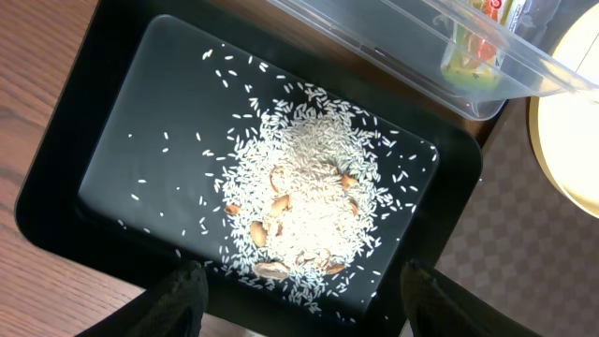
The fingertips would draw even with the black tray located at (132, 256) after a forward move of 10.1cm.
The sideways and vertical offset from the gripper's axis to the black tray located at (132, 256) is 12.5cm left and 8.4cm down.
